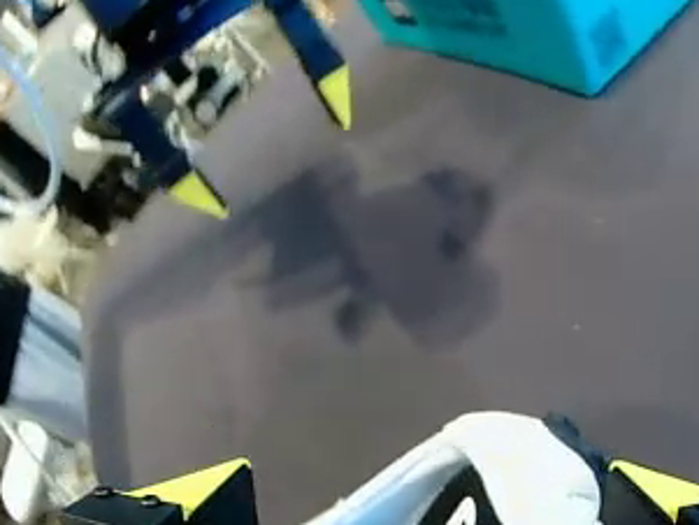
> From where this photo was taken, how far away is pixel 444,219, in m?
About 0.379 m from the camera.
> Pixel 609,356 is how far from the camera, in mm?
245 mm or so.
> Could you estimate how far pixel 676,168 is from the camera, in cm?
Roughly 27.7 cm.
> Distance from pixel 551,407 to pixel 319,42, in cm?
About 24.5 cm.
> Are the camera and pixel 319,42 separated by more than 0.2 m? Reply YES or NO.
YES
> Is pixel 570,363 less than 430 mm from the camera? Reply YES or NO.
YES
